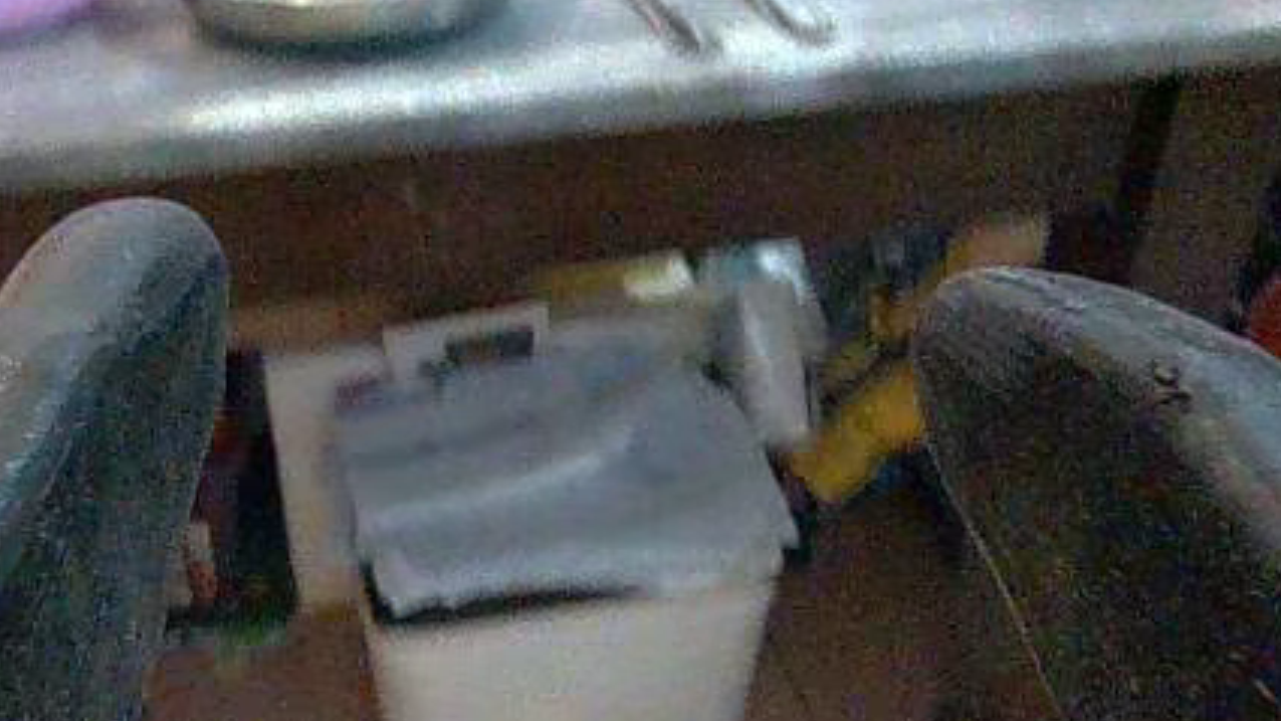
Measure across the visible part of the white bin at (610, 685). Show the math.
Physical size ≈ 29.6 cm
Opposite edges: (381, 710), (753, 671)
Size in the image = √((753 - 381)² + (710 - 671)²) = 374 px
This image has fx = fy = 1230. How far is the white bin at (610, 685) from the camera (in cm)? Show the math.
Distance = focal length · physical size / size in the image = 1230 · 29.6 / 374 = 97.3 cm
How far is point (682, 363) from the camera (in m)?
1.06
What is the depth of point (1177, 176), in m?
0.51
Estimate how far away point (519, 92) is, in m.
0.43
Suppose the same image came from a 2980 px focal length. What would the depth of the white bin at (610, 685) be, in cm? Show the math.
Distance = focal length · physical size / size in the image = 2980 · 29.6 / 374 = 235.9 cm
